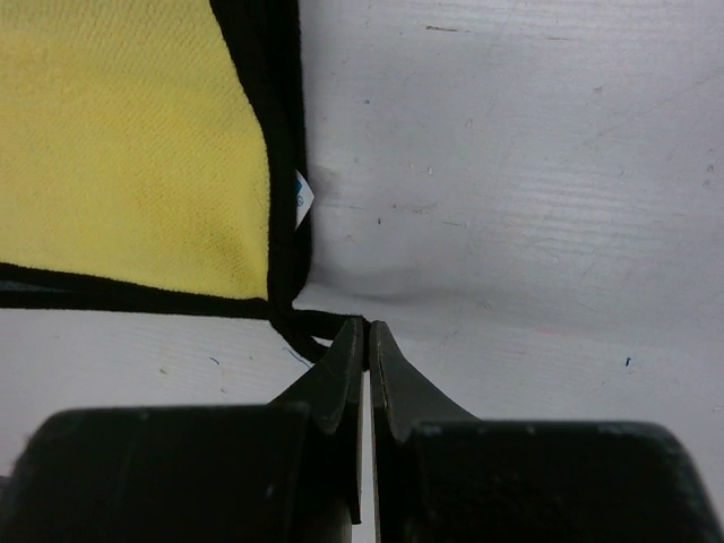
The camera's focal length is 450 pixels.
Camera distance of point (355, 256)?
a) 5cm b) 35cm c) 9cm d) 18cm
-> d) 18cm
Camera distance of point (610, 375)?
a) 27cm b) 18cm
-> b) 18cm
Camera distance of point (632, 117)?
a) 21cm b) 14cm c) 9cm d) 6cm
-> b) 14cm
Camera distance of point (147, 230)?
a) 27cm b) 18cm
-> b) 18cm
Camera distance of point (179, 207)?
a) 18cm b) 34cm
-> a) 18cm
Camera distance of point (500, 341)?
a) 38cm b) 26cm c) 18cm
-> c) 18cm
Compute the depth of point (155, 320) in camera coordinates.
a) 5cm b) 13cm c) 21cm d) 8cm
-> c) 21cm
